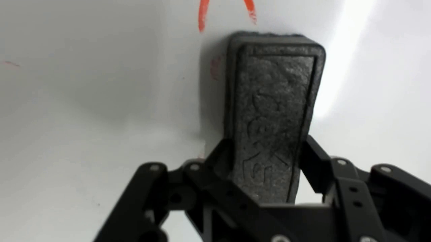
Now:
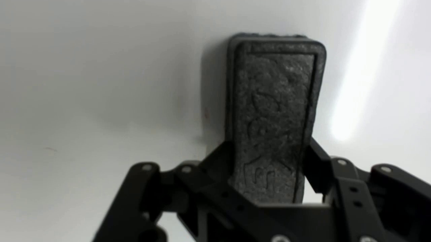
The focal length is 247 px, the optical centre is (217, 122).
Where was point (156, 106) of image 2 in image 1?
[139, 13]
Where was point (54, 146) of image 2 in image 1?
[15, 59]
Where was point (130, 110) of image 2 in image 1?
[108, 16]
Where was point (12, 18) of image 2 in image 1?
out of view
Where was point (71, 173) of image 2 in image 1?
[38, 95]
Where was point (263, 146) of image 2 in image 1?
moved
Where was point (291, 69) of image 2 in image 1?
moved
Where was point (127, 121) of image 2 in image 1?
[104, 30]
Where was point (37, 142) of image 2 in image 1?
out of view
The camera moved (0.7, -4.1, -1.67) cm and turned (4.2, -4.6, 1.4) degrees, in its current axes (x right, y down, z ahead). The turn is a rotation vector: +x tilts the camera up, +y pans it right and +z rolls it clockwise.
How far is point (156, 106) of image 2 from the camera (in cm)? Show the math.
Same point in image 1: (139, 13)
Lens distortion: small
Corrected for the turn = (139, 13) rotated by (-4.2, 4.6, -1.4) degrees = (160, 38)
Parallax in y = 38 - 106 = -68 px
Pixels from centre = 38 - 122 = -84 px
Depth = (focal length · move down - pixels from centre · move ahead) / parallax = (247 · (-4.1) - (-84) · (-1.67)) / (-68) = (-1012.7 - 140.28) / (-68) = -1152.98 / (-68) = 17.0 cm
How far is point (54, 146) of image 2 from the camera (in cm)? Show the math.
Same point in image 1: (15, 59)
Lens distortion: small
Corrected for the turn = (15, 59) rotated by (-4.2, 4.6, -1.4) degrees = (48, 85)
Parallax in y = 85 - 146 = -61 px
Pixels from centre = 85 - 122 = -37 px
Depth = (focal length · move down - pixels from centre · move ahead) / parallax = (247 · (-4.1) - (-37) · (-1.67)) / (-61) = (-1012.7 - 61.79) / (-61) = -1074.49 / (-61) = 17.6 cm
